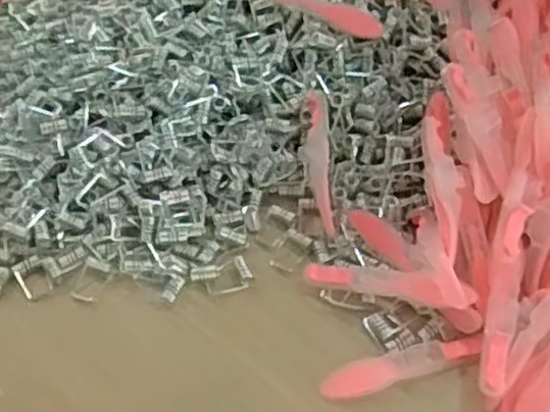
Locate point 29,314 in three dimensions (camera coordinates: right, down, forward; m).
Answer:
(-0.120, 0.053, 0.358)

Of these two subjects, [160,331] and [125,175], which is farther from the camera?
[125,175]

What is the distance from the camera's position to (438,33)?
0.402 m

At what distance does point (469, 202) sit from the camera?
0.337 metres

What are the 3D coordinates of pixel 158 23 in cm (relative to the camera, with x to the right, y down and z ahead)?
(-6.7, -10.5, 42.2)

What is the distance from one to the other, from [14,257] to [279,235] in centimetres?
13.5

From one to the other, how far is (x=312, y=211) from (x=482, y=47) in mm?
124

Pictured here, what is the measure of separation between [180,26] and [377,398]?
0.234 metres

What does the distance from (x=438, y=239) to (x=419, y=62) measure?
0.115 metres

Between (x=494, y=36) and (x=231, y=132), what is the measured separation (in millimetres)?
150

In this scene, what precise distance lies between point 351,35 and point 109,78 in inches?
5.35

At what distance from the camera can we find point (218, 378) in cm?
33.1

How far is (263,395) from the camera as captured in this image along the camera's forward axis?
1.066 feet

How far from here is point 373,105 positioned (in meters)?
0.387

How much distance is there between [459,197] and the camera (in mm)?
338

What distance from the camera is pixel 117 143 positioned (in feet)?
1.263

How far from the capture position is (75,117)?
0.397 meters

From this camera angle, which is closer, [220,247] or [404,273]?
[404,273]

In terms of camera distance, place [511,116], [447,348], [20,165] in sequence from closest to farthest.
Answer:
[447,348] → [511,116] → [20,165]

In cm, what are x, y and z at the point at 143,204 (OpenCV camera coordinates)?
(-6.7, -0.1, 37.4)

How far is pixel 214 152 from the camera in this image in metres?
0.385

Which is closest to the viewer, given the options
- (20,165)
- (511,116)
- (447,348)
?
(447,348)
